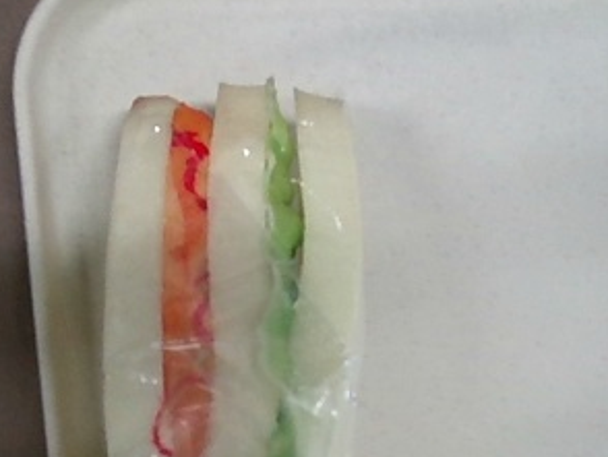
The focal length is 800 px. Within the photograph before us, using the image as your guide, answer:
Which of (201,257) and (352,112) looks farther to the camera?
(352,112)

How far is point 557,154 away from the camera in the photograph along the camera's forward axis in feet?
0.711

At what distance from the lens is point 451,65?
8.34 inches

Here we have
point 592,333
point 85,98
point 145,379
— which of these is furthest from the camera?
point 592,333

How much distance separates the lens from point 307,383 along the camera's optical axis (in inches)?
5.12

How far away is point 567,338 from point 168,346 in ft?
0.430

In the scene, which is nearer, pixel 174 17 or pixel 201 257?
pixel 201 257

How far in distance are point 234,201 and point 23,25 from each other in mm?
91

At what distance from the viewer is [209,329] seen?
132 millimetres

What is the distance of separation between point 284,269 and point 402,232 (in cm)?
8.0

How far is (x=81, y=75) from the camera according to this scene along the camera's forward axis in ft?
0.657

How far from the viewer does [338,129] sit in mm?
160

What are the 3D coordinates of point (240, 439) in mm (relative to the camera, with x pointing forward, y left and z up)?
(123, 10, -33)

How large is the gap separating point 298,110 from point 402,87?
2.21 inches

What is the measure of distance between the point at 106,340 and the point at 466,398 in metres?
0.118

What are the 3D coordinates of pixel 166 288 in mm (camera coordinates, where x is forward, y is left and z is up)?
(136, 23, -10)

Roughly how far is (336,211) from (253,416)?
4.1 centimetres

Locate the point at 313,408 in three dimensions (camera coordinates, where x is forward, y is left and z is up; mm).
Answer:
(128, -1, -29)

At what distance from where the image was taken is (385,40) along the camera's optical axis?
0.687 ft

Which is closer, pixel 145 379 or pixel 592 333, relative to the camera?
pixel 145 379

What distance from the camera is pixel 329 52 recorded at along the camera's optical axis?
208 millimetres

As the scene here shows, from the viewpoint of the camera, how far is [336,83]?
0.208 m

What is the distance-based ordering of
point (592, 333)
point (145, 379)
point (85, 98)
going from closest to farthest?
point (145, 379) < point (85, 98) < point (592, 333)
